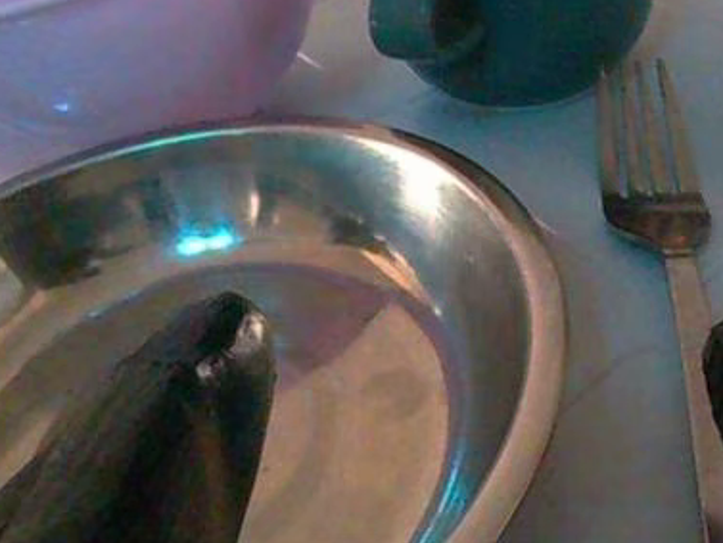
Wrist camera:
### which is nearer, the surface at (56, 146) or the surface at (296, 488)
surface at (296, 488)

### Next: the surface at (468, 110) or the surface at (173, 29), which is closer to the camera?
surface at (173, 29)

### How much distance lies between the surface at (160, 490) and the surface at (25, 440), point to point? Give it in cm. Roughly is fine. Leave out the unit.
11

### Is the camera more than 28 cm away from the surface at (355, 210)? Reply YES or NO.
NO

### In this picture, how far from the camera is the surface at (25, 440)? Give it in cm. Roughly is fine. Leave out the unit.
16

